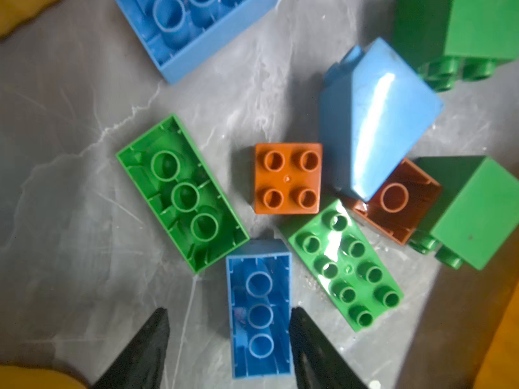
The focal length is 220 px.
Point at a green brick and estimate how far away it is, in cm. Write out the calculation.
Position in the image: (162, 161)
Edges: (145, 133), (224, 255)
Apparent span = sqrt((224 - 145)^2 + (255 - 133)^2) = 145 px
Real span ≈ 6.5 cm
Depth = focal length * real span / apparent span = 220 * 6.5 / 145 = 9.9 cm
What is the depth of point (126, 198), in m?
0.121
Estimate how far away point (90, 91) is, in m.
0.112
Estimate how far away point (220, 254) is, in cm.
10.6
